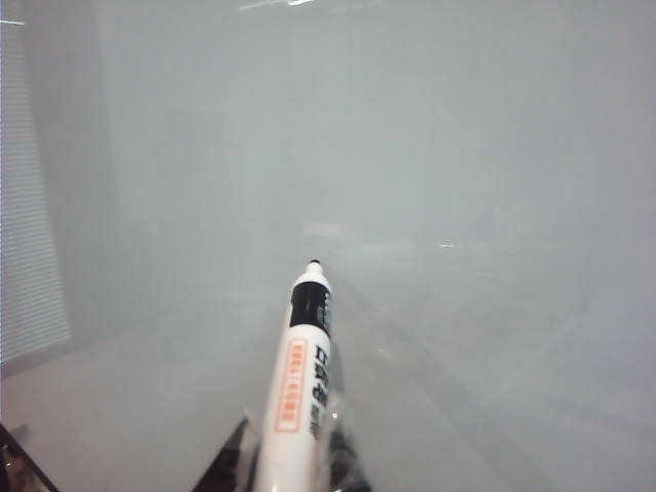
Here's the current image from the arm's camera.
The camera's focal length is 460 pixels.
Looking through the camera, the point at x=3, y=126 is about 0.43 metres away.
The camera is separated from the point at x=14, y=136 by 0.43 metres.
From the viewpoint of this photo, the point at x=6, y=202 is 0.45 metres away.
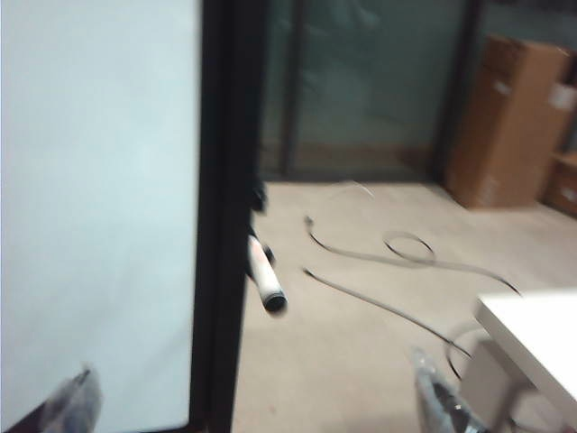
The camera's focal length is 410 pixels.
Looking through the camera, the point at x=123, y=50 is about 0.22 metres away.
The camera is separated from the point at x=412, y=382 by 1.29 metres.
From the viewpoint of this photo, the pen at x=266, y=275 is 0.28 metres away.
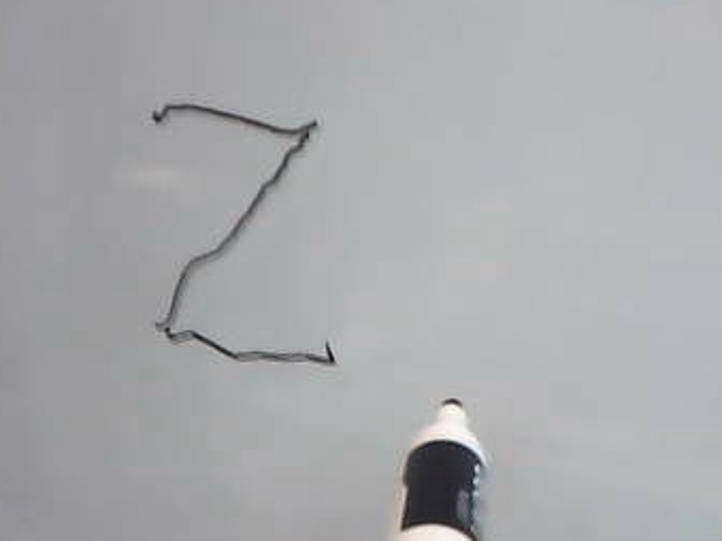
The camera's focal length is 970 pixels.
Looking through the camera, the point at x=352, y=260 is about 0.40 metres away.
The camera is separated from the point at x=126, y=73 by 0.44 metres.
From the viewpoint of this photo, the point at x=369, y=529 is 0.41 metres away.
